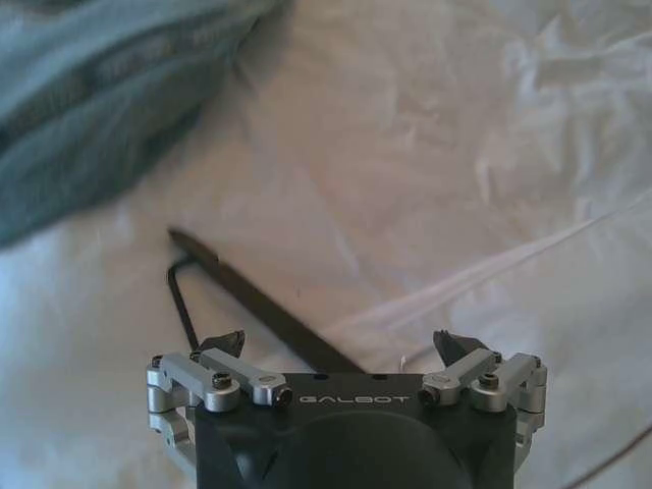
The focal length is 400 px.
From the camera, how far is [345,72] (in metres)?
0.496

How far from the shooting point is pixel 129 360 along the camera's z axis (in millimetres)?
331

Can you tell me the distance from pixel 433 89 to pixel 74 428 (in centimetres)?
52.8

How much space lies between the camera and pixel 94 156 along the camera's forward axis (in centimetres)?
37.0

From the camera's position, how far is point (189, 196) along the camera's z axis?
39.8 centimetres

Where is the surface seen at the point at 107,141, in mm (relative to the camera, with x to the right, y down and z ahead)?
(-201, -100, 373)

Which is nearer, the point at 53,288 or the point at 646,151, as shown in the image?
the point at 53,288

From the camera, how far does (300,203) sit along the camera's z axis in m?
0.414

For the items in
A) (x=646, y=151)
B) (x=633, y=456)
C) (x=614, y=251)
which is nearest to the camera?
(x=633, y=456)

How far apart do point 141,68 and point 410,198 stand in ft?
0.990

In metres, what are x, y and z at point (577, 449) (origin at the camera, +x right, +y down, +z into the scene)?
(0.214, 0.169, 0.329)

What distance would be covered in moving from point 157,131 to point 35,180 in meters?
0.117

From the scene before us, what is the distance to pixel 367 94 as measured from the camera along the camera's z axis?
48.7 centimetres

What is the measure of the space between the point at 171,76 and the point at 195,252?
0.573 feet

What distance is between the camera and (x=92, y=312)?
342 mm

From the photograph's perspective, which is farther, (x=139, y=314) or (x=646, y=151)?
(x=646, y=151)

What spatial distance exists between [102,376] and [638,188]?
629mm

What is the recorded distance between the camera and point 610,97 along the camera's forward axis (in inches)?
21.61

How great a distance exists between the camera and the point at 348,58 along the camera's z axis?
506mm

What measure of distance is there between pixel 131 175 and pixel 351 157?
0.752 ft

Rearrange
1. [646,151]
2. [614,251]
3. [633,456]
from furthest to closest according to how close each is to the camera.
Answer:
[646,151] > [614,251] > [633,456]

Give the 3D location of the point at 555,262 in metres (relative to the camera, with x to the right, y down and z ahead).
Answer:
(0.243, 0.016, 0.409)
